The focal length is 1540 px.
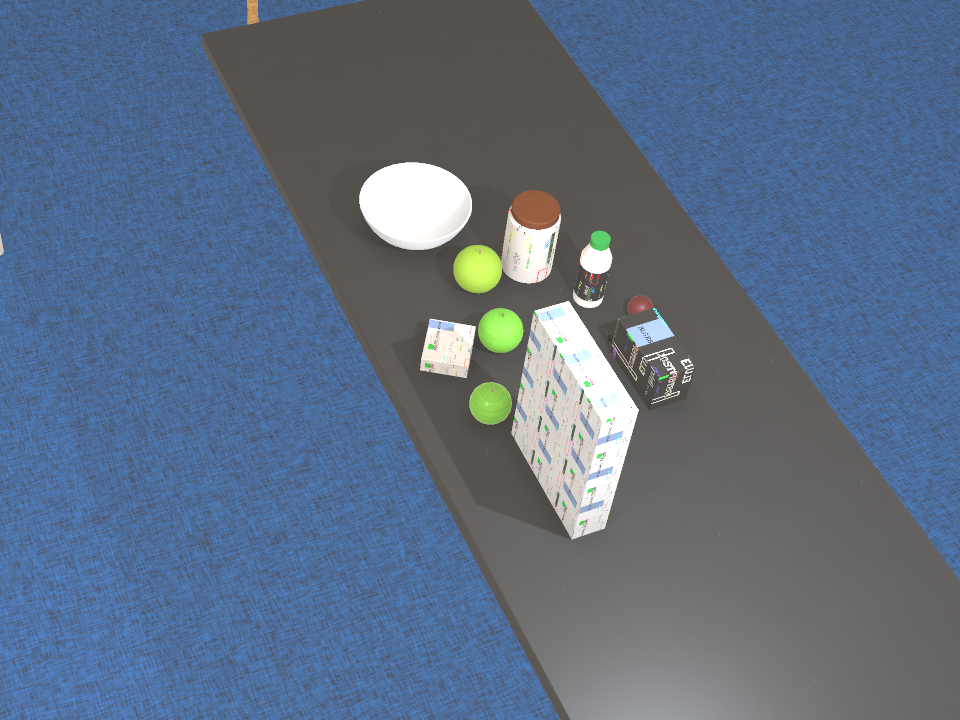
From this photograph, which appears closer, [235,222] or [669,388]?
[669,388]

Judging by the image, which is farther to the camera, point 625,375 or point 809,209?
point 809,209

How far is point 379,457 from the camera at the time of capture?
3.287m

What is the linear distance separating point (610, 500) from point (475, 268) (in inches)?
18.22

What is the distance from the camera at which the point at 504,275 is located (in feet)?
7.993

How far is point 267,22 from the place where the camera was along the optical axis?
2781mm

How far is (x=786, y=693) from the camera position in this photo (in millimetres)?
2007

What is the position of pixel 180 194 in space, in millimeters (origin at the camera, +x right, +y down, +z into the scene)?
(-728, -402, 3731)

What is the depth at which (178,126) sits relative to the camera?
3884 mm

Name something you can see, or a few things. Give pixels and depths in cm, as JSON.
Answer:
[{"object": "ball", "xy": [639, 304], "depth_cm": 237.3}, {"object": "bottle", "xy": [593, 271], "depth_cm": 234.6}]

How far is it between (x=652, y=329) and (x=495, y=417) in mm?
279

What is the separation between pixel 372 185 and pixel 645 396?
567 millimetres

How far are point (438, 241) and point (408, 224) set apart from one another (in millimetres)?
109

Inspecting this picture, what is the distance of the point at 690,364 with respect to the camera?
2252mm

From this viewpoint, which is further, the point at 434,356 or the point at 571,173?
the point at 571,173

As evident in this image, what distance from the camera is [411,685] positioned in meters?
2.950

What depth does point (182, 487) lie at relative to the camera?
10.464ft

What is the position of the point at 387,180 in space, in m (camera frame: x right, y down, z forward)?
(-0.150, -0.291, 2.490)
